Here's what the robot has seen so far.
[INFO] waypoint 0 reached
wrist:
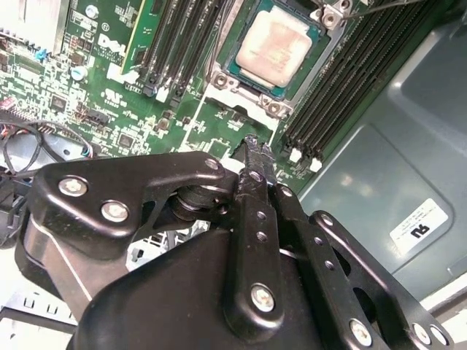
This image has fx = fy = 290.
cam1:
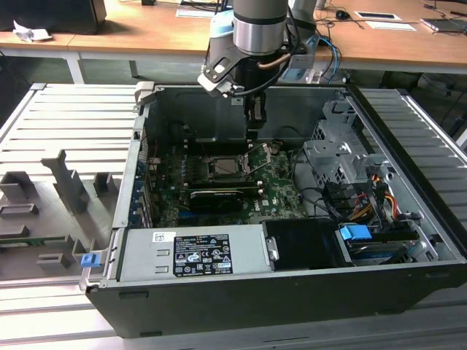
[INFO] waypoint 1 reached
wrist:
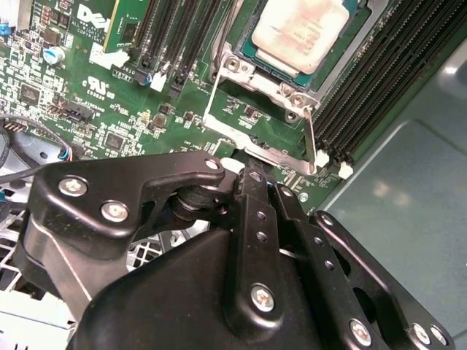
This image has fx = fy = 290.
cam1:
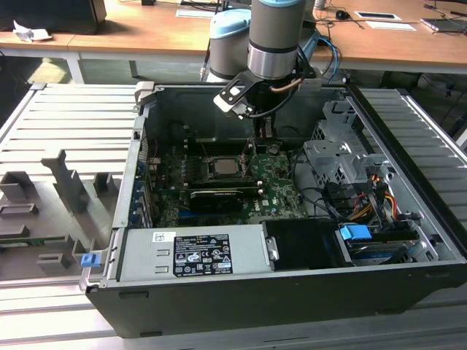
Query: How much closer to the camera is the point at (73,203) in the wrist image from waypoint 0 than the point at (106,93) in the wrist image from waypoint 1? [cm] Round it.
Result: 12
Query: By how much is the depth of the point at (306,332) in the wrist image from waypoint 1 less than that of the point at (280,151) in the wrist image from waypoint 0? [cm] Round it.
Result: 17
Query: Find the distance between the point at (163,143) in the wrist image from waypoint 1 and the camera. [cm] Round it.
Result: 20
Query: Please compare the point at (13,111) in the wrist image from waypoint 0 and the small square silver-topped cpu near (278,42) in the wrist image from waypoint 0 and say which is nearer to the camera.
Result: small square silver-topped cpu near (278,42) in the wrist image from waypoint 0
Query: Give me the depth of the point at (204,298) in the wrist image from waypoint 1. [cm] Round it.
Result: 6
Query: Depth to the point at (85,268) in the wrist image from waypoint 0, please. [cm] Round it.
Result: 6
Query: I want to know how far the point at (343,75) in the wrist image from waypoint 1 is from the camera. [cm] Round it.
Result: 18
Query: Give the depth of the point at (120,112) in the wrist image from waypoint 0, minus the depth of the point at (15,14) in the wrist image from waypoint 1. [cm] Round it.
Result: 8
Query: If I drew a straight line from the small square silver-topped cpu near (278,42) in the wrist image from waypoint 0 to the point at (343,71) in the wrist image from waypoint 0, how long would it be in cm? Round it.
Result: 6
